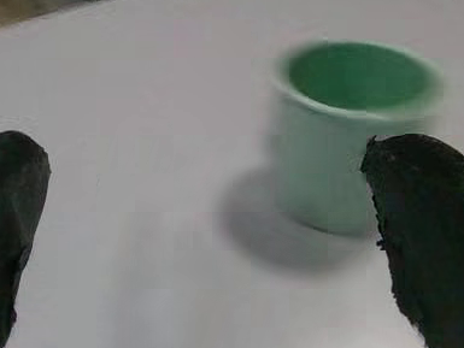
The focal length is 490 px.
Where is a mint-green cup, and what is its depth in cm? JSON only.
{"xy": [354, 127], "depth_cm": 23.5}
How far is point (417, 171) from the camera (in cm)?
8.1
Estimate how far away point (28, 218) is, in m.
0.091
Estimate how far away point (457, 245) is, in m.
0.072
